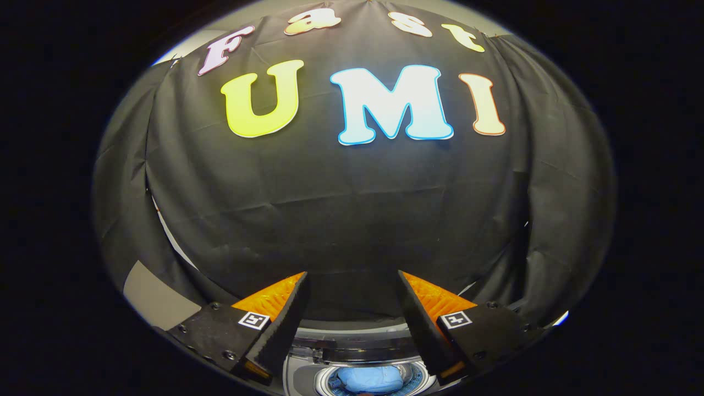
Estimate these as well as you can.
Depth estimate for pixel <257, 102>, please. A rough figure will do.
about 45 cm
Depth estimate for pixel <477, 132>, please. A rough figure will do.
about 46 cm
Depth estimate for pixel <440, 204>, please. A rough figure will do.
about 57 cm
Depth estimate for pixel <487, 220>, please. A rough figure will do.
about 62 cm
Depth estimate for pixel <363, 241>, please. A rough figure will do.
about 64 cm
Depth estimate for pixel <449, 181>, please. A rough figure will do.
about 54 cm
